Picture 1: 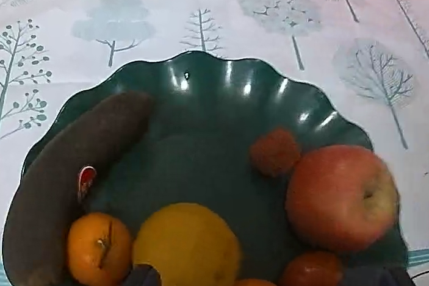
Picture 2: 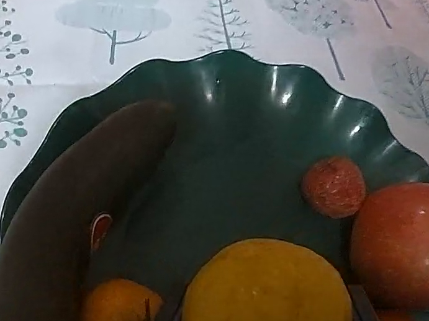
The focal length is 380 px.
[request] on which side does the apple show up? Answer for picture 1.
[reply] Right
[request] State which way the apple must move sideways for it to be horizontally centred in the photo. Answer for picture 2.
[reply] Left
